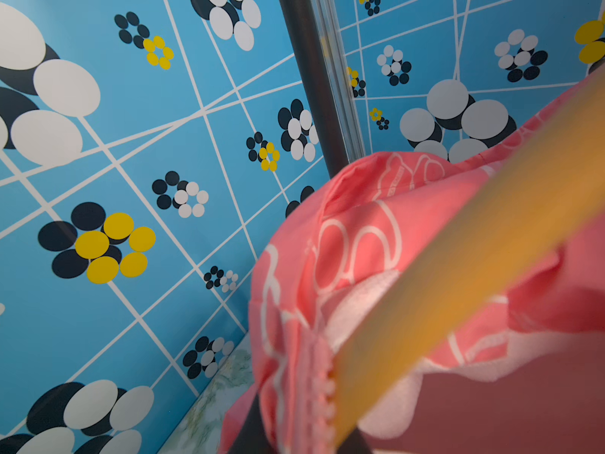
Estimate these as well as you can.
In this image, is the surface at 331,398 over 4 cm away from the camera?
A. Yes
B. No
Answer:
A
